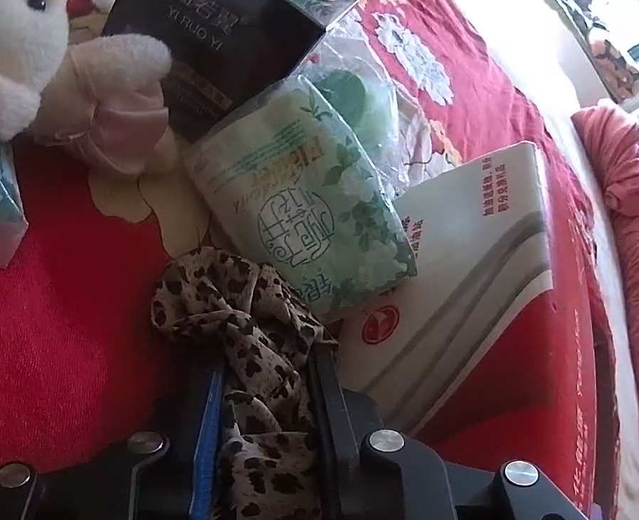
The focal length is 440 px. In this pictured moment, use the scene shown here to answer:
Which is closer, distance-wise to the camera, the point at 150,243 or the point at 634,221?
the point at 150,243

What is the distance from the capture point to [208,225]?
14.0cm

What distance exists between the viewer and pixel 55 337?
0.10m

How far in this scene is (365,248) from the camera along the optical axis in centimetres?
12.7

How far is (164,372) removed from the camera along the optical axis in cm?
11.5

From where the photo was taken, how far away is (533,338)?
9.9 centimetres

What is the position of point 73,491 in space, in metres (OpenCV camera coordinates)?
(-0.042, 0.042, 0.061)

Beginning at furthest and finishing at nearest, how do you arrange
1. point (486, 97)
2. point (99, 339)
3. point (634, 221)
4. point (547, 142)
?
point (634, 221) > point (547, 142) > point (486, 97) > point (99, 339)

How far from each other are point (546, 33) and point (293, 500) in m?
3.08

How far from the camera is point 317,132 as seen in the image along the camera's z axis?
0.13m

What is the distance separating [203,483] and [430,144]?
9.52 inches

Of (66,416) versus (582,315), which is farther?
(582,315)

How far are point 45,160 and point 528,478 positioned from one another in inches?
5.76

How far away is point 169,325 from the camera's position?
0.11 meters

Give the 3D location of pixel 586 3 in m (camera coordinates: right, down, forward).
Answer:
(2.106, -1.890, 2.466)

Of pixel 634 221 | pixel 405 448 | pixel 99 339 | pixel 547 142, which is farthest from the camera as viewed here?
pixel 634 221

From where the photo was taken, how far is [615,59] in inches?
88.04

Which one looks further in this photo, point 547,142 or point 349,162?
point 547,142

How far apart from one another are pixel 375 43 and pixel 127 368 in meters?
0.28

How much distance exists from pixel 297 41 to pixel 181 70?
0.04m

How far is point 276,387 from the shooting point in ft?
0.35

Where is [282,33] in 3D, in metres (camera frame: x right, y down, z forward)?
(-0.010, -0.067, 0.118)

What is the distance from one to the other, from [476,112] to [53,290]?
40.1 centimetres
